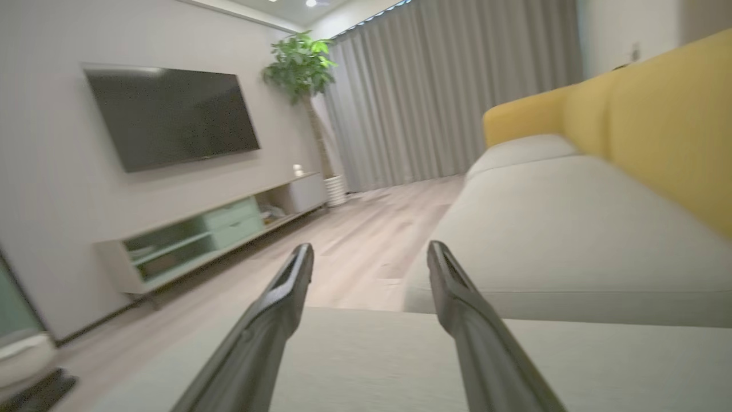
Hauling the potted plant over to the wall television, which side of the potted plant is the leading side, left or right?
left
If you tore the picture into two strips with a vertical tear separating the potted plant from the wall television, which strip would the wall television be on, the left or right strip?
left
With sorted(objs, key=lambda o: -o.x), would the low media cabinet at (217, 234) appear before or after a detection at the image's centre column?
after
